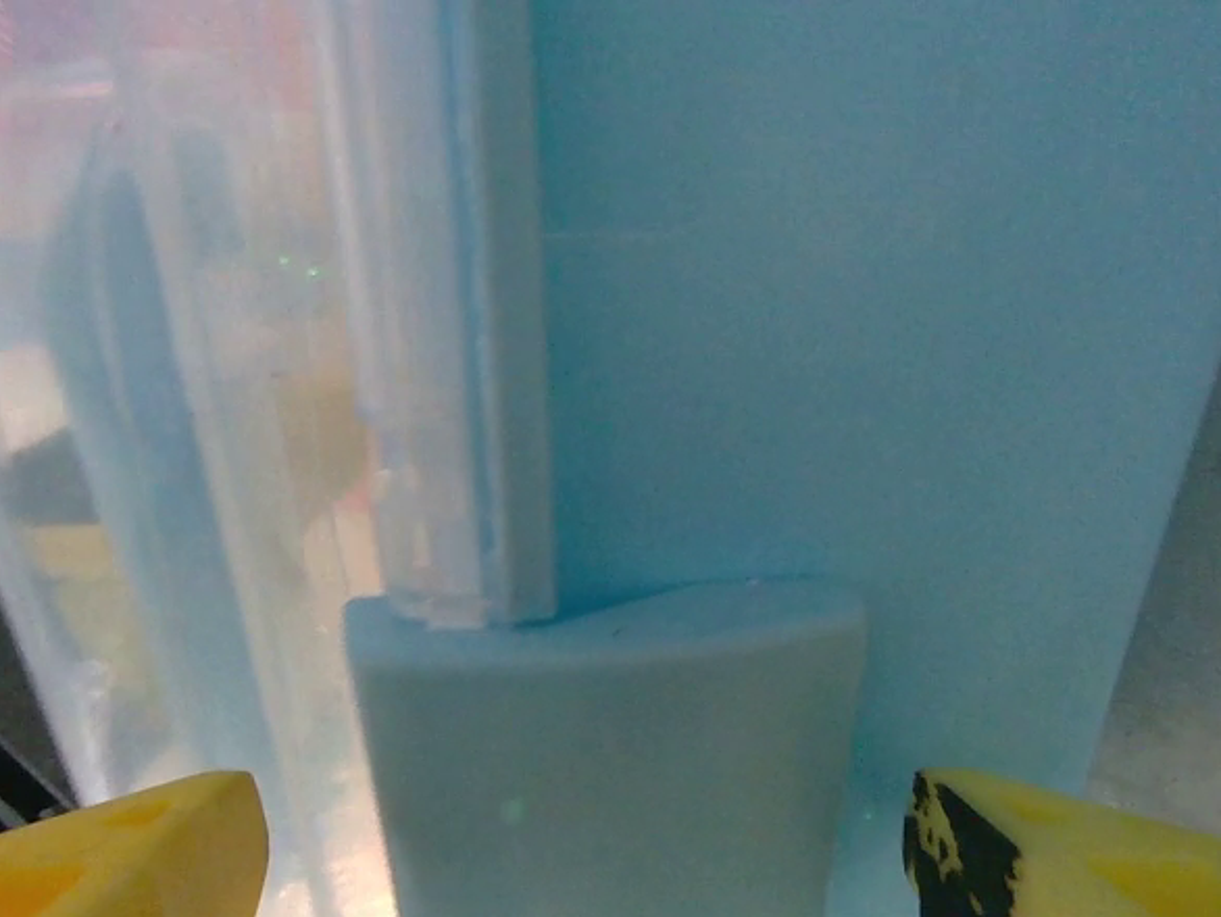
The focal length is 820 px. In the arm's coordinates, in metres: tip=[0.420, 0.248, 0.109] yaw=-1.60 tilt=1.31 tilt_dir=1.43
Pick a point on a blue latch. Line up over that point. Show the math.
Blue latch: pixel (601, 784)
Spot straight below the gripper: (582, 811)
Error right in the picture: about 0.002 m
Error up in the picture: about 0.006 m
Picture right, in the arm's axes = (cos(yaw), sin(yaw)) = (cos(-1.60), sin(-1.60)) = (-0.029, -1.000)
Picture up, in the arm's axes = (-sin(yaw), cos(yaw)) = (1.000, -0.029)
Move = error right * picture right + error up * picture up = 0.002 * (-0.029, -1.000) + 0.006 * (1.000, -0.029) = (0.006, -0.002) m
Goal = tip + move = (0.420, 0.248) + (0.006, -0.002) = (0.426, 0.246) m
Length of the move = sqrt(0.006^2 + (-0.002)^2) = 0.006 m
Lined up already (within 0.02 m)? 0.006 < 0.02, so yes
